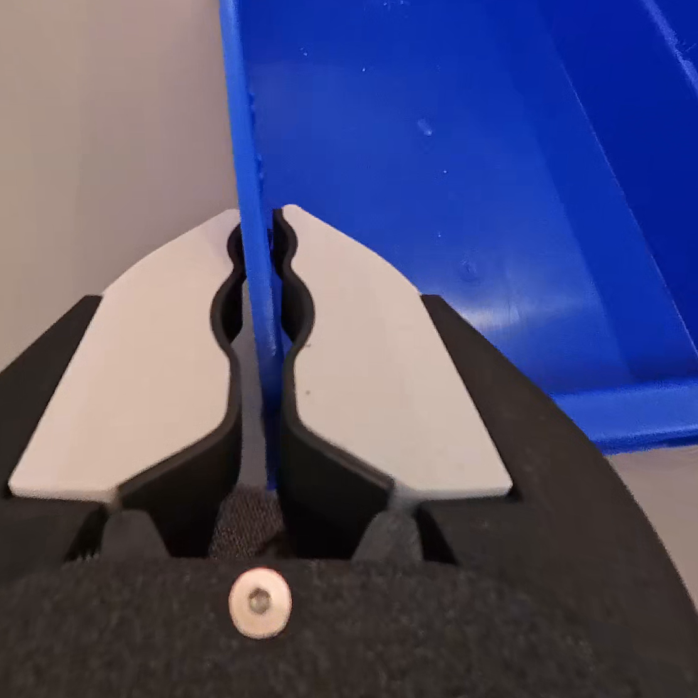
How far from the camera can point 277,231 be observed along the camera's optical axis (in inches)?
4.53

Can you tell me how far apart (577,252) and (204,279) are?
0.198 meters

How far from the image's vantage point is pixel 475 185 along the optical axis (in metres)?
0.239

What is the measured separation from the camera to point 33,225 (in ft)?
0.590

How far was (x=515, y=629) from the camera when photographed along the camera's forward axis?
0.185 feet

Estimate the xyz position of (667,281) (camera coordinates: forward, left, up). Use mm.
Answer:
(246, -137, 35)

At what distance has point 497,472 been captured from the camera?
2.88 inches

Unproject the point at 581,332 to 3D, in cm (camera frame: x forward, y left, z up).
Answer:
(23.2, -9.5, 1.1)

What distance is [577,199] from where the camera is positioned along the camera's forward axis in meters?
0.250

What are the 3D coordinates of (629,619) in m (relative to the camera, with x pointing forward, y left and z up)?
(0.063, -0.027, -0.026)

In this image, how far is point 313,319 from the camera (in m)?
0.090

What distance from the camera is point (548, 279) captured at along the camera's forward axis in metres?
0.235

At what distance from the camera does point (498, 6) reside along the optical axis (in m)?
0.274
